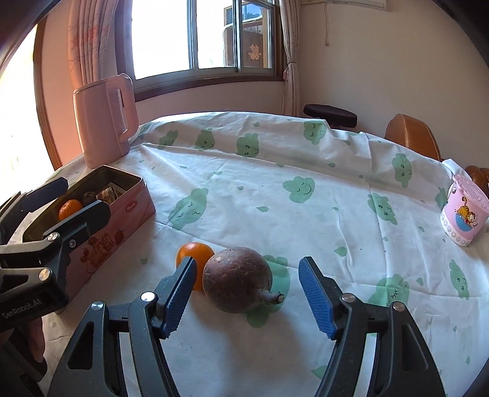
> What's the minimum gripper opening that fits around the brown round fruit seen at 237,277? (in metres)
Close to 0.046 m.
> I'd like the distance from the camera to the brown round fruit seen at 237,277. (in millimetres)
Close to 108 mm.
